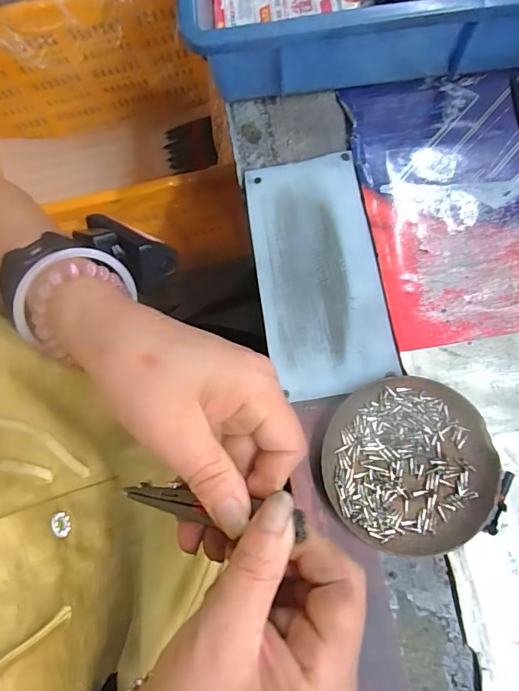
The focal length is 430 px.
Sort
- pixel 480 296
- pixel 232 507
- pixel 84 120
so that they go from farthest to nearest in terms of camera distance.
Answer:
pixel 84 120, pixel 480 296, pixel 232 507

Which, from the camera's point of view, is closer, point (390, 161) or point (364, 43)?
point (364, 43)

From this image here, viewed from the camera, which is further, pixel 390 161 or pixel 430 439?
pixel 390 161

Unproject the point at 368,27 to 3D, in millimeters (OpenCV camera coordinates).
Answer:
(81, -234, 304)

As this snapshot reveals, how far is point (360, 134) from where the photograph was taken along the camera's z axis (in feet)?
1.187

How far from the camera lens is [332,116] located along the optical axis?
1.226 feet

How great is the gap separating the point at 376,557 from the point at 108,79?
0.824 metres

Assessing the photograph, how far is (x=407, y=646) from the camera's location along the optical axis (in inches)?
11.33

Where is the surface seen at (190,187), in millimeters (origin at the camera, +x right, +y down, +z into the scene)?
(-86, -204, 556)

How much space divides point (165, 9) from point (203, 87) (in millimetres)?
158

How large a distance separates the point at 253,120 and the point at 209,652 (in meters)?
0.382

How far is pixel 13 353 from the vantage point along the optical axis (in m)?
0.220

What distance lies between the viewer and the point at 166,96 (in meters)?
0.792

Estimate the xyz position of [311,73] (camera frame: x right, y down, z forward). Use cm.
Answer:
(4.5, -22.9, 35.2)

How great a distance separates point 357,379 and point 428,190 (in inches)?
6.81

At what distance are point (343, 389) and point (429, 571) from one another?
0.442ft

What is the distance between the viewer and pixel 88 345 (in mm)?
198

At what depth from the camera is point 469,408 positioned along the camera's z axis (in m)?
0.298

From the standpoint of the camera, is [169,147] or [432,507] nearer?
[432,507]

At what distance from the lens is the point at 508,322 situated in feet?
1.053

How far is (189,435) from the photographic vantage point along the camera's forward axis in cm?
19.2

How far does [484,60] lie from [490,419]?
0.304 metres

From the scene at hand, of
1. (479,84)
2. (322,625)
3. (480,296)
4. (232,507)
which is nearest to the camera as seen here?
(322,625)
